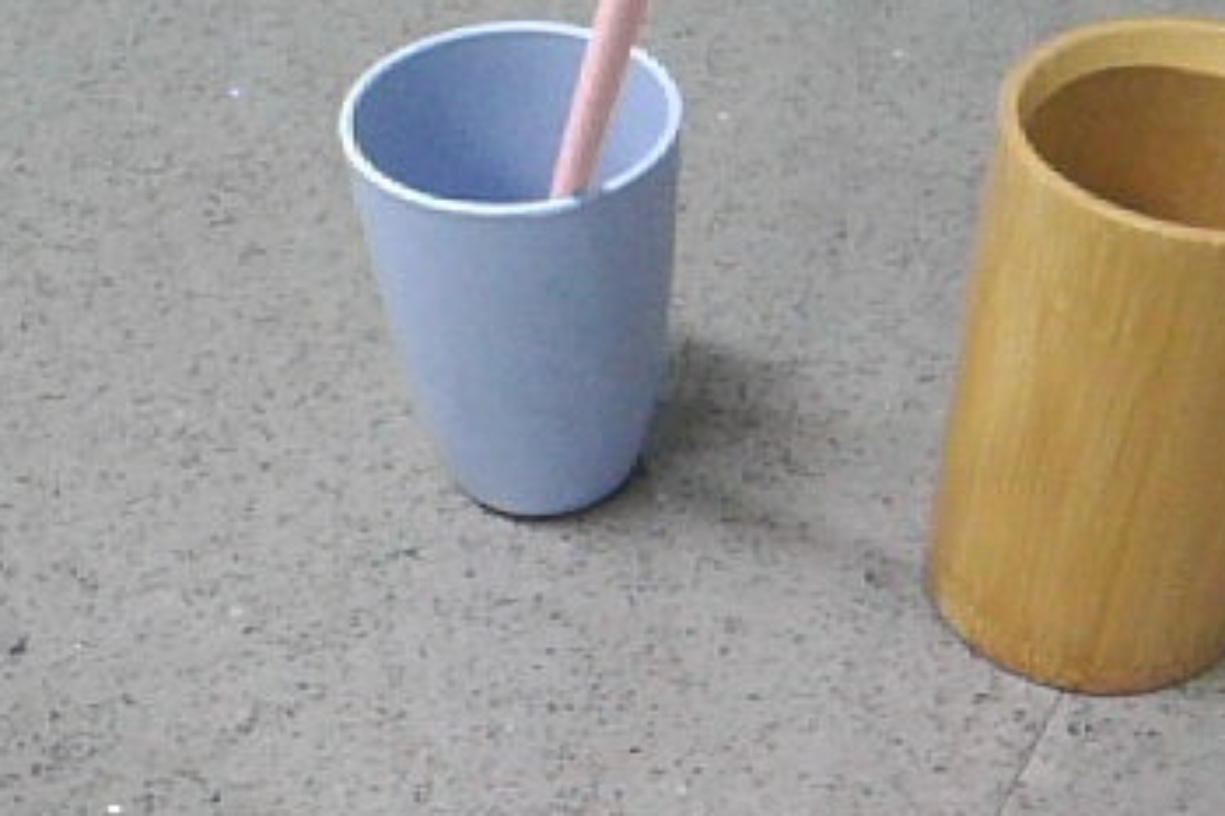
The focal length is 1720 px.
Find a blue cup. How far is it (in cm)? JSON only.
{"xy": [530, 295], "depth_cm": 38.4}
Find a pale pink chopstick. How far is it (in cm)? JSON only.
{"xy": [600, 103], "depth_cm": 34.1}
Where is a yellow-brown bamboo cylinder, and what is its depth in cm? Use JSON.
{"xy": [1198, 190], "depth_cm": 38.5}
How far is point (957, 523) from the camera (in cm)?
40.3
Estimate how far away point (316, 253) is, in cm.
53.6
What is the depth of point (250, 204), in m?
0.554
